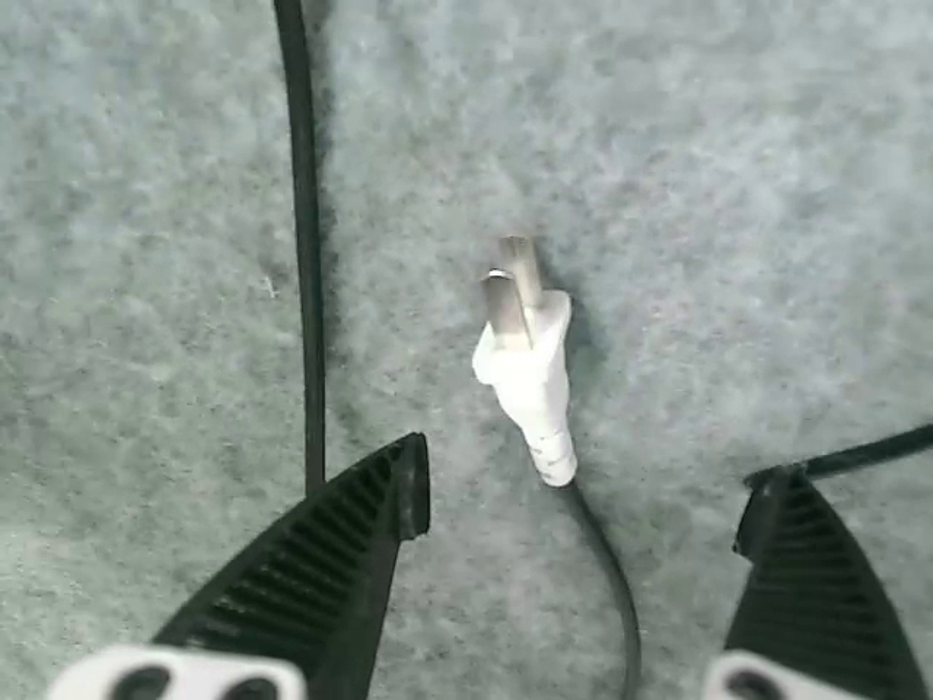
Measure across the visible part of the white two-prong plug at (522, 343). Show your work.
Actual size: about 4.2 cm
Edges: (519, 236), (525, 439)
Apparent size = sqrt((525 - 519)^2 + (439 - 236)^2) = 203 px
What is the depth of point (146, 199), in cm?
14.0
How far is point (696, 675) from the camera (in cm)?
16.5
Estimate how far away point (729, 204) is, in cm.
11.6
